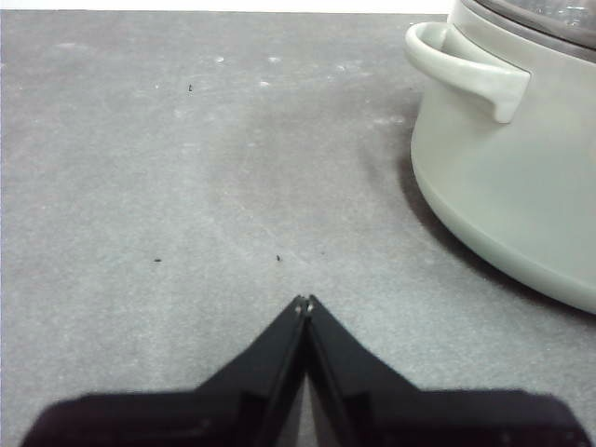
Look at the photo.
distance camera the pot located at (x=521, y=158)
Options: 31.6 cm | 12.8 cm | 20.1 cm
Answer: 20.1 cm
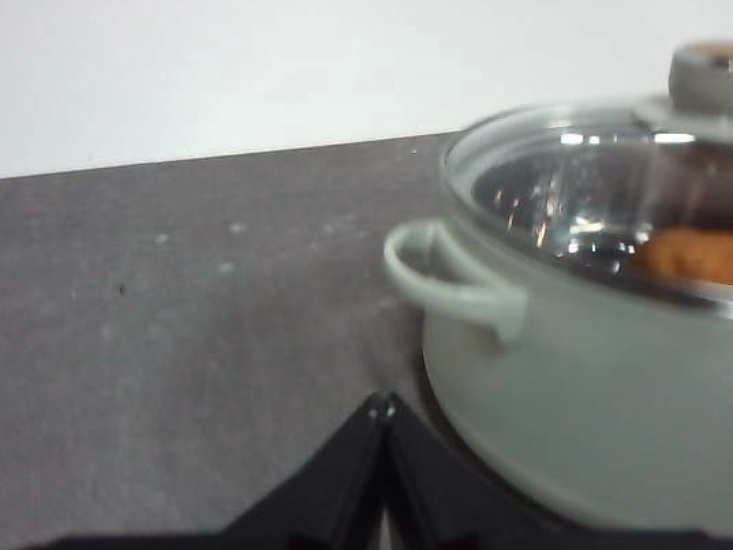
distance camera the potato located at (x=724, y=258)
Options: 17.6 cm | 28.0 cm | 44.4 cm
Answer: 28.0 cm
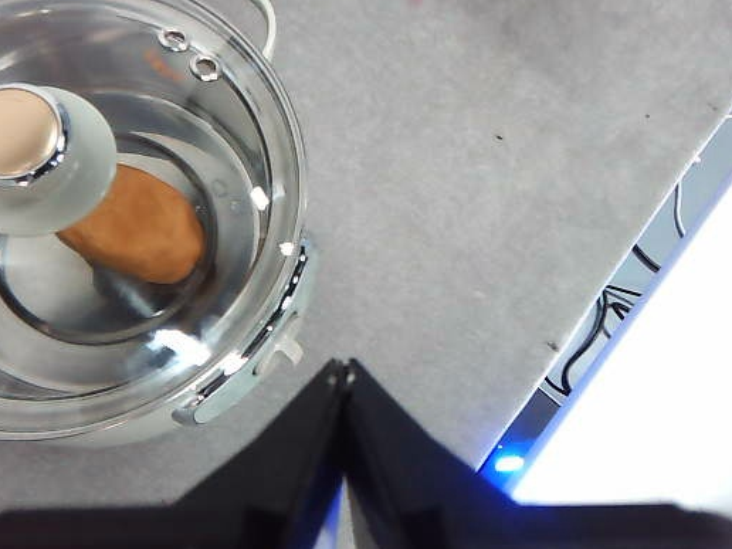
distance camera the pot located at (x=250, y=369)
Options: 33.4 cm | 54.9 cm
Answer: 33.4 cm
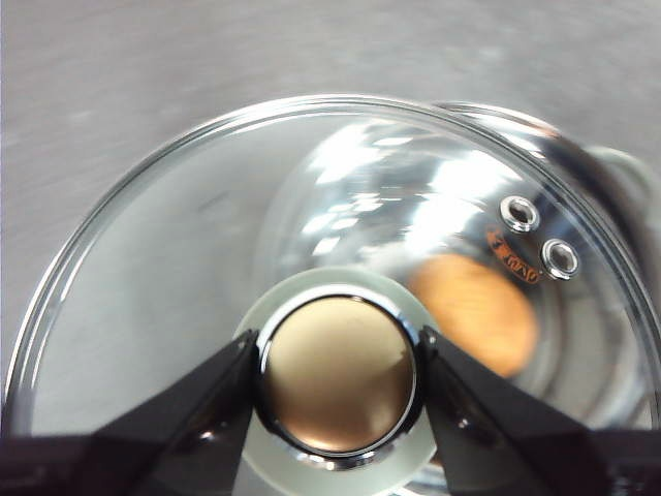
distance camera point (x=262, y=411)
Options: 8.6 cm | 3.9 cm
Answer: 8.6 cm
